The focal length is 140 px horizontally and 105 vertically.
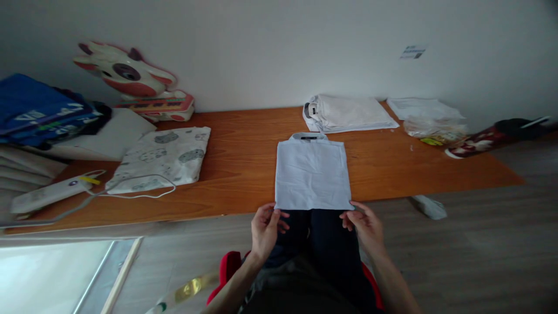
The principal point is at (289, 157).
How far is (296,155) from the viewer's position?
1.542 feet

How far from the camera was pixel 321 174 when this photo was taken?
42.8 cm

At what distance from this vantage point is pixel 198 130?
1.832ft

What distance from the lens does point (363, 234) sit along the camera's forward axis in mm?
317

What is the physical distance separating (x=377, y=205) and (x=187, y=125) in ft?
4.104

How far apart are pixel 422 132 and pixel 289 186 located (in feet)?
1.859

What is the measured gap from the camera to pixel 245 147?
1.696 feet

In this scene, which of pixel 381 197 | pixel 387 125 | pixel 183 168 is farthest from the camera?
pixel 387 125

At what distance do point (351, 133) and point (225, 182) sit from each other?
1.775 feet

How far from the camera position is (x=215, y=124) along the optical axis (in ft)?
1.967

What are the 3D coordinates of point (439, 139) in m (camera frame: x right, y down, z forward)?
(0.549, -0.086, 0.496)

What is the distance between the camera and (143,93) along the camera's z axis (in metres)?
0.507

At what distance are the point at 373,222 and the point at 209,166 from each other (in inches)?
21.08

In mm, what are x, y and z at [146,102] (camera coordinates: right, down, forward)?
(-566, -290, 532)

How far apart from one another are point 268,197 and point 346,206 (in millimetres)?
220

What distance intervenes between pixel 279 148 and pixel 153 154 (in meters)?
0.454

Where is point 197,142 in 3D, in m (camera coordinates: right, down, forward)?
(-0.353, -0.076, 0.516)

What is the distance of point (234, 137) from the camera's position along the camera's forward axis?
0.547 metres

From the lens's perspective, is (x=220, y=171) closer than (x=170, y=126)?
Yes

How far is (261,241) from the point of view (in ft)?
1.010

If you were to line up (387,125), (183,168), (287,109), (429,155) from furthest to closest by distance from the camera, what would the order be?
(287,109) > (387,125) > (429,155) > (183,168)

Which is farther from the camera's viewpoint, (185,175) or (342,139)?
(342,139)

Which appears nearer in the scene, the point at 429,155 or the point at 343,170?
the point at 343,170
